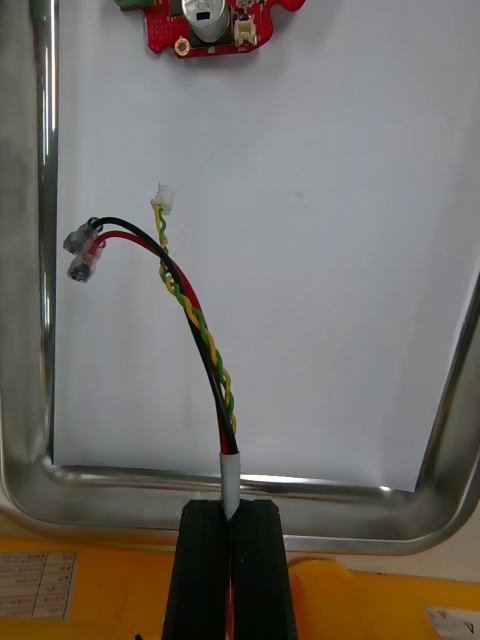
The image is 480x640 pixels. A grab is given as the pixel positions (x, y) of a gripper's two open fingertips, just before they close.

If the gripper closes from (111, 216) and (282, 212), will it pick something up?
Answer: No

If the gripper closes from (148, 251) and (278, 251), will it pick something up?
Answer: No

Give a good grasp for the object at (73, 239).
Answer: [[132, 344], [262, 265]]

